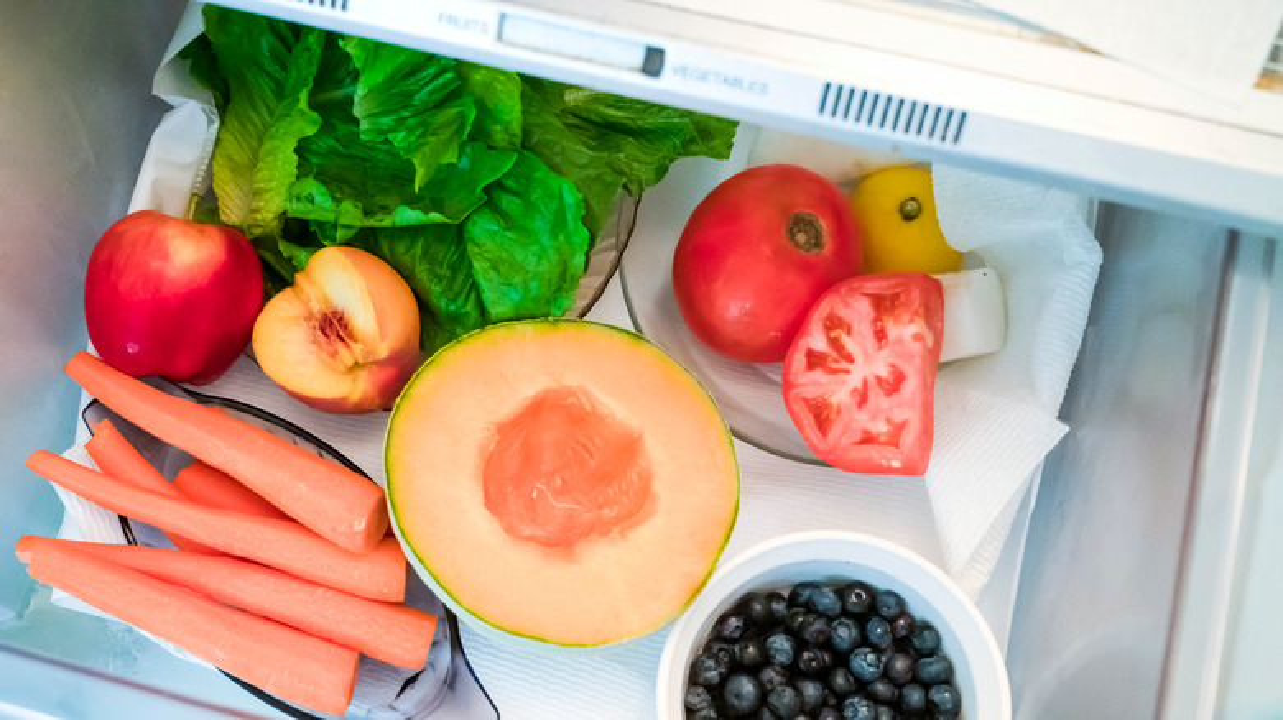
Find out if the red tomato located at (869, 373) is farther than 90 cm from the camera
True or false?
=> false
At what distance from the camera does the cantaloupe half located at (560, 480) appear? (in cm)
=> 53.3
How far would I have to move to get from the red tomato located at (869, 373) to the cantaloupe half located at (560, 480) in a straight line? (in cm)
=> 13.6
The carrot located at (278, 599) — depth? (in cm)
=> 53.3
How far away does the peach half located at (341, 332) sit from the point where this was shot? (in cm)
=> 53.6
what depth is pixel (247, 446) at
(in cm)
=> 54.1
